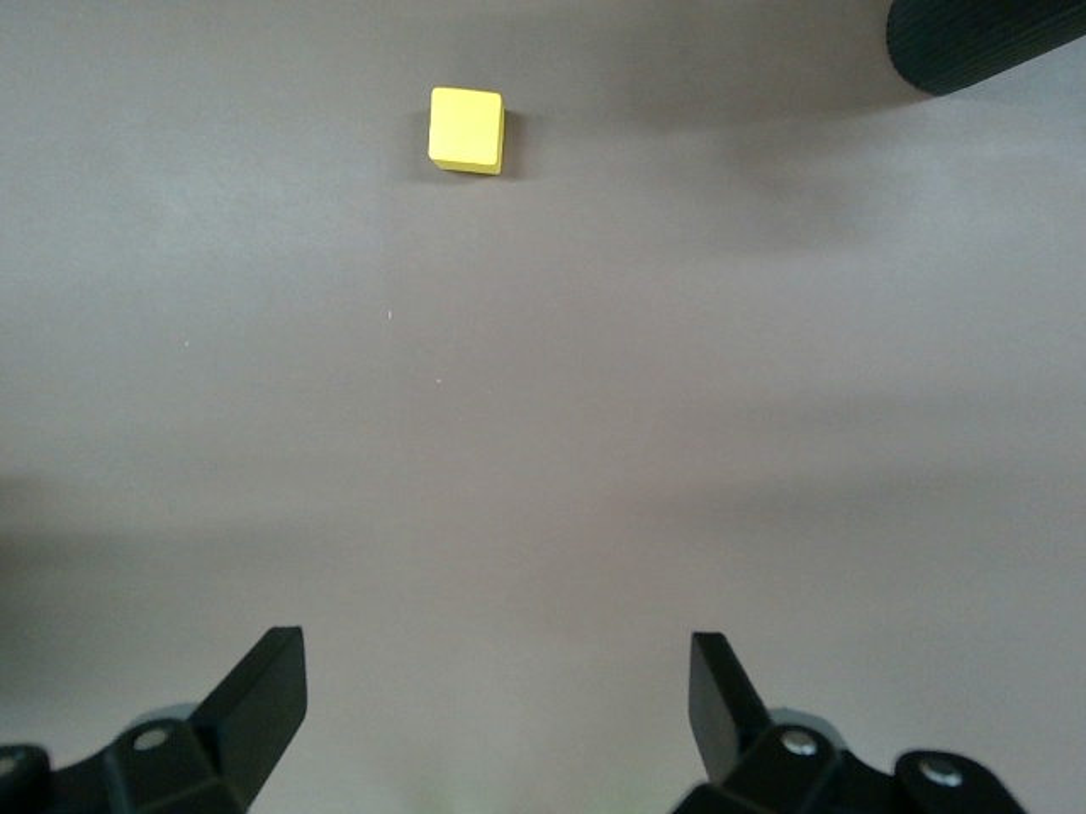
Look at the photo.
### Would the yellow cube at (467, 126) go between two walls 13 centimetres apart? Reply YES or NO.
YES

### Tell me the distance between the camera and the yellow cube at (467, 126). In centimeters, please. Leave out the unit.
47.1

